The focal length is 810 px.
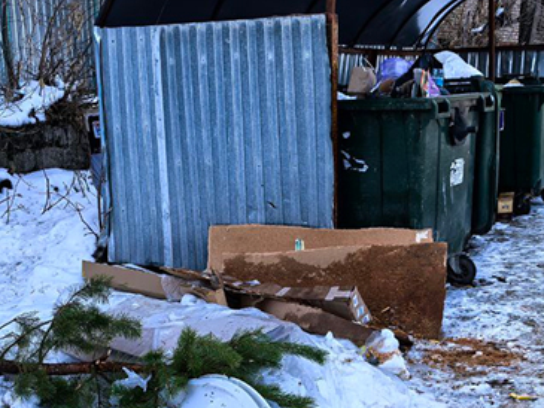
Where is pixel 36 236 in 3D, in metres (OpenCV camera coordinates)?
(-1.92, 0.26, 6.55)

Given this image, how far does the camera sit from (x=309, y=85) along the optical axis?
19.0ft

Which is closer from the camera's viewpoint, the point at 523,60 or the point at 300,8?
the point at 300,8

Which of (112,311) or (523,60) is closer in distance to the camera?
(112,311)

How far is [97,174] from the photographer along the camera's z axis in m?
6.50

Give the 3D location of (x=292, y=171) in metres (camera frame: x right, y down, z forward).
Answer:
(0.15, -0.23, 5.91)

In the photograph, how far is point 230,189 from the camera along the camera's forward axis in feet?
20.0

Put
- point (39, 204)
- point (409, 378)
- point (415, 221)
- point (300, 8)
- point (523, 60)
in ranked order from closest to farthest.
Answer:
1. point (409, 378)
2. point (415, 221)
3. point (39, 204)
4. point (300, 8)
5. point (523, 60)

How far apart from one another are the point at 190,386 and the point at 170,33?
321 centimetres

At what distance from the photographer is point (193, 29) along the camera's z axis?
19.7 ft

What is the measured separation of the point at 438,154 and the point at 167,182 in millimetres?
2045

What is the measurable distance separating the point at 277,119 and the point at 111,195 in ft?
4.92

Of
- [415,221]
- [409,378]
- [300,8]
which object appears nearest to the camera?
[409,378]

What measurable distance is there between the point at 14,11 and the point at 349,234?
6.24 metres

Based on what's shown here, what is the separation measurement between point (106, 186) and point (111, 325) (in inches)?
95.2

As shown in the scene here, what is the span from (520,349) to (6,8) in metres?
7.27

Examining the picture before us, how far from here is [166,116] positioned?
6.17m

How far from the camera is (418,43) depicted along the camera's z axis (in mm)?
12181

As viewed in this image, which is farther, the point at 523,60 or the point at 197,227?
the point at 523,60

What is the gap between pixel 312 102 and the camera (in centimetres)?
579

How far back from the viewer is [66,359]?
439 centimetres

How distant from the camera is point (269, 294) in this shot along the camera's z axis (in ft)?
16.6

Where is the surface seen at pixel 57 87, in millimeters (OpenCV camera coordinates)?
(-2425, -1316, 9190)
